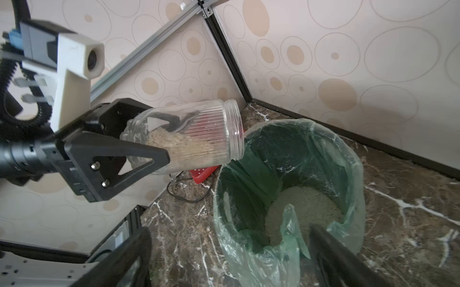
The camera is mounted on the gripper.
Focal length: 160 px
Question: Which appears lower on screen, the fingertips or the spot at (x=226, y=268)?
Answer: The spot at (x=226, y=268).

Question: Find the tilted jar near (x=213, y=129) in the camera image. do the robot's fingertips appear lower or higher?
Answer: Lower.

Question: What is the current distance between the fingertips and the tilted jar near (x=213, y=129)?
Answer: 11.1 centimetres.

